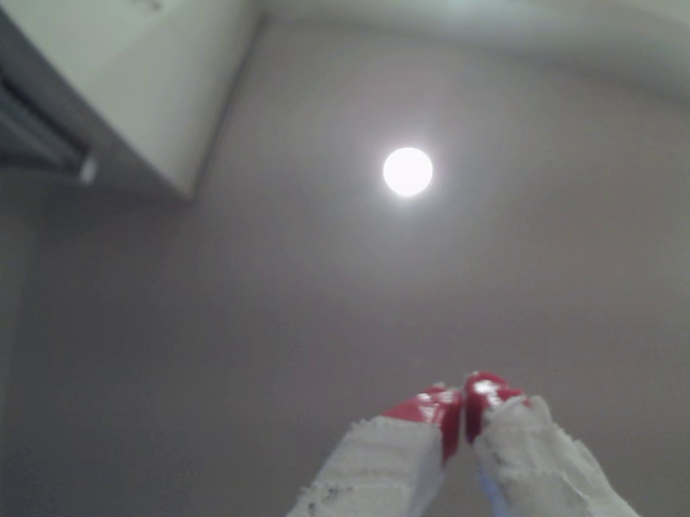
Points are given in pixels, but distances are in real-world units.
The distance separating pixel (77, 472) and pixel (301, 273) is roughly 0.636 m.
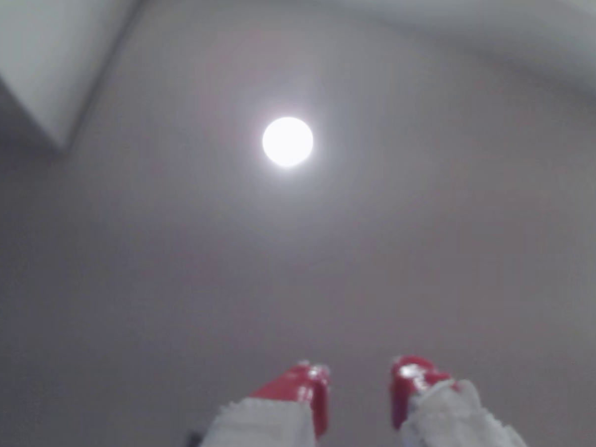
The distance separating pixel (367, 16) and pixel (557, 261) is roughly 0.582 m.
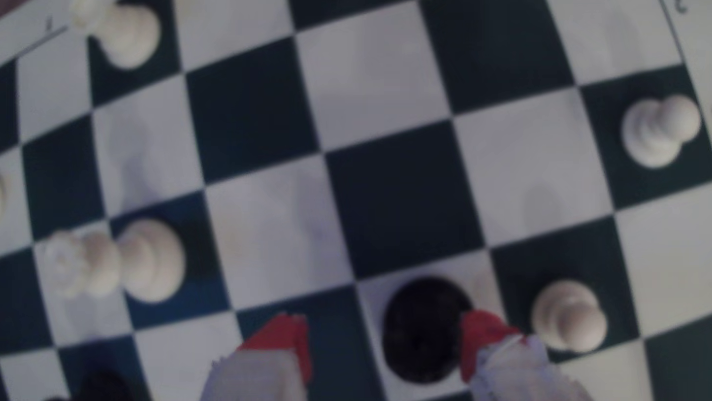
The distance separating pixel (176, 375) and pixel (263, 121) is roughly 0.081 m.
